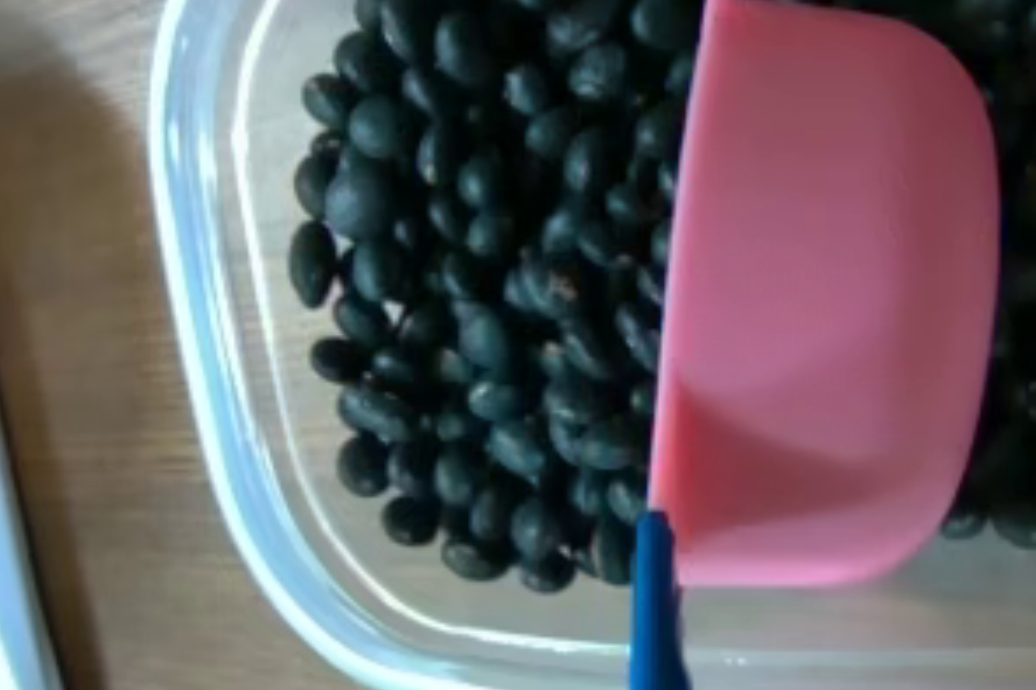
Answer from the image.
Input: Camera distance of the pink scoop at column 827, row 306?
Output: 12.3 centimetres
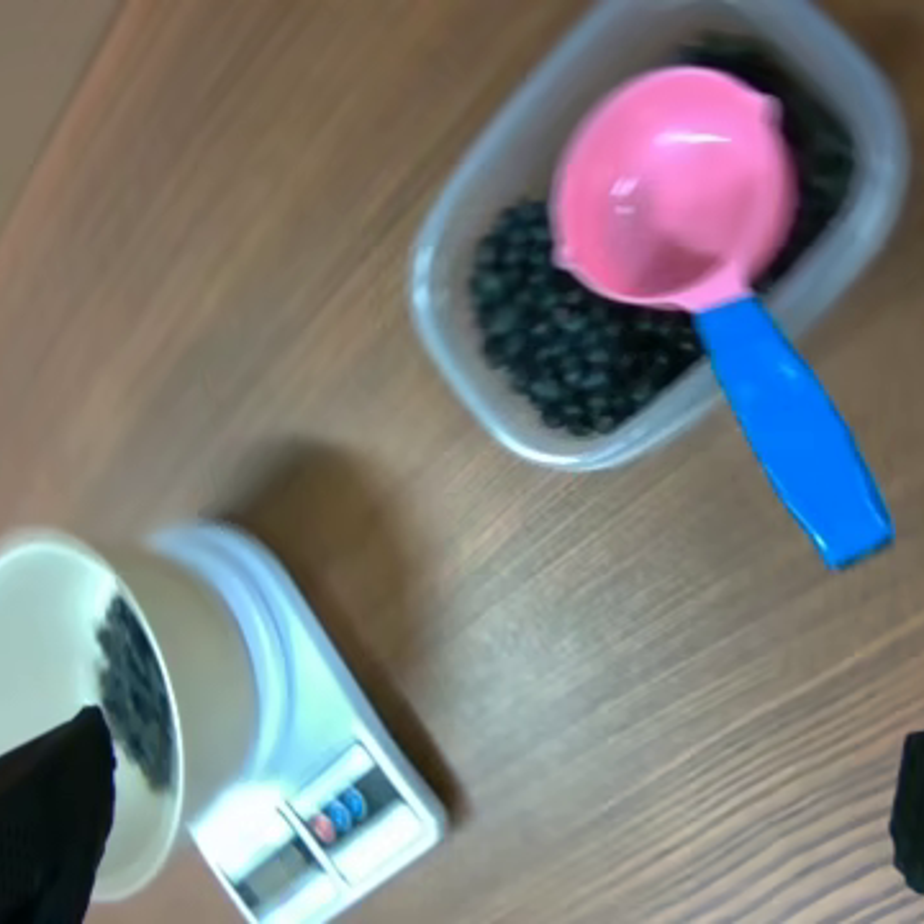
Input: Camera distance of the bowl at column 50, row 578?
Output: 42.1 centimetres
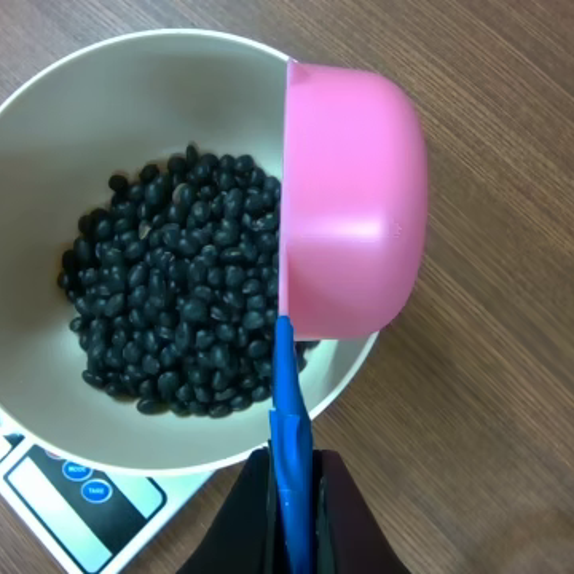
Input: Camera distance of the pink scoop at column 354, row 177?
Output: 12.6 centimetres
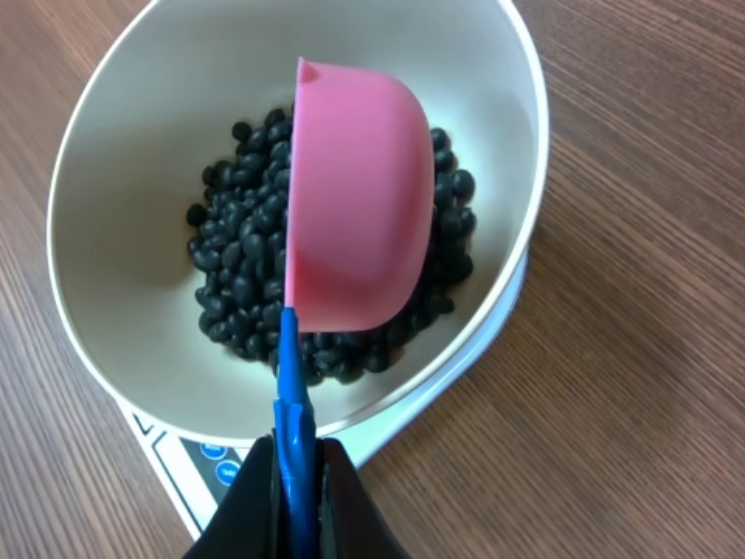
Input: Camera distance of the pink scoop at column 362, row 149?
Output: 12.3 centimetres
